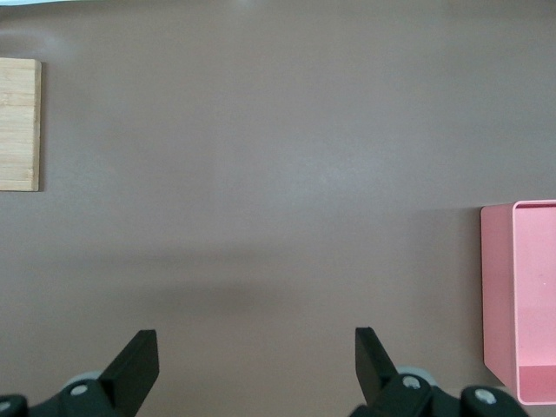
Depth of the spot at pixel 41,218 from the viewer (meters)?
0.621
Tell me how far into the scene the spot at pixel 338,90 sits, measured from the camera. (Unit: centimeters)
62.1
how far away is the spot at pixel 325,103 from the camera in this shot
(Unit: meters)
0.622
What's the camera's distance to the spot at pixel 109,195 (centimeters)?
62.2
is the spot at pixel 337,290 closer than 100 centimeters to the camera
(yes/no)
Yes
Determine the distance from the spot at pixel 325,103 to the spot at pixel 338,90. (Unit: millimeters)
34
